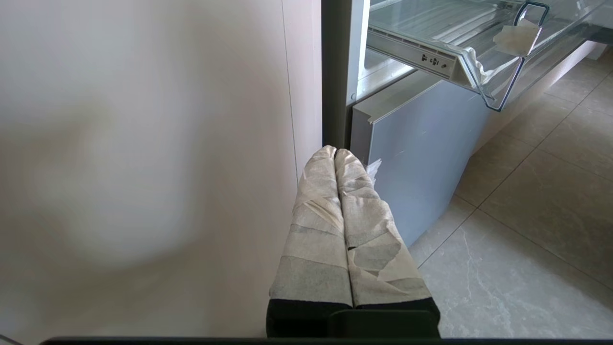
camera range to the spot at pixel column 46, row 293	37.1 cm
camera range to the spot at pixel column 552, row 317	104.7 cm
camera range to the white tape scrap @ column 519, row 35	36.9 cm
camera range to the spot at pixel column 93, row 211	35.5 cm
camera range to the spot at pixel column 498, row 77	46.2 cm
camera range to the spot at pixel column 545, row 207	133.1 cm
